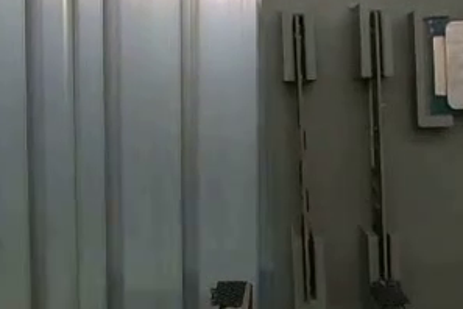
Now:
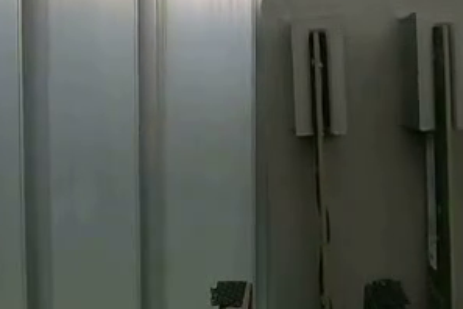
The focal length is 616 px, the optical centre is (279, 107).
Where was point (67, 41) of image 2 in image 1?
[133, 23]
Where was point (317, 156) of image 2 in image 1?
[297, 95]
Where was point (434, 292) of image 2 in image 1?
[374, 185]
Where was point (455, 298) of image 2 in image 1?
[389, 191]
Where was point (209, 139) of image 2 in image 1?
[227, 88]
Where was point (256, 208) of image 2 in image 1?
[258, 133]
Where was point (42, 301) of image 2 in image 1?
[116, 196]
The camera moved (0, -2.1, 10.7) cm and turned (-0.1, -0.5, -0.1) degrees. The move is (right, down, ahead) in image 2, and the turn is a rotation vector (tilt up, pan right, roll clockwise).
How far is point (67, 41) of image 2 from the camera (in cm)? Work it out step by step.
In image 1: (133, 23)
Lens distortion: small
Without the rotation = (133, 23) rotated by (0.1, 0.5, 0.1) degrees = (139, 22)
Parallax in x = 139 − 67 = 72 px
Pixels from centre = 139 − 279 = -140 px
Depth = (focal length × move right − pixels from centre × move ahead) / parallax = (616 × 0 − (-140) × 10.7) / 72 = (0 − (-1498)) / 72 = 1498 / 72 = 20.8 cm
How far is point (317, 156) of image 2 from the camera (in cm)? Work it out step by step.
In image 1: (297, 95)
Lens distortion: small
Without the rotation = (297, 95) rotated by (0.1, 0.5, 0.1) degrees = (302, 94)
Parallax in y = 94 − 156 = -62 px
Pixels from centre = 94 − 107 = -13 px
Depth = (focal length × move down − pixels from centre × move ahead) / parallax = (616 × (-2.1) − (-13) × 10.7) / (-62) = (-1293.6 − (-139.1)) / (-62) = -1154.5 / (-62) = 18.6 cm
